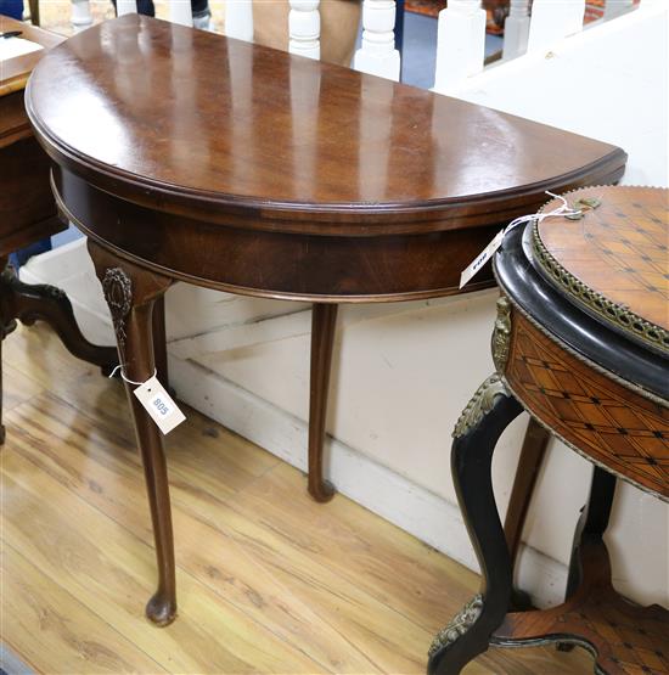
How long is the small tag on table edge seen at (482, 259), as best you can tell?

About 0.07 m

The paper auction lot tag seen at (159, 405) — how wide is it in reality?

About 0.03 m

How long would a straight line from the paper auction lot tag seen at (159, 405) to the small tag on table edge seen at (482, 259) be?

About 0.44 m

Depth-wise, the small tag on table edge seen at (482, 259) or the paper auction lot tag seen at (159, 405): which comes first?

The small tag on table edge

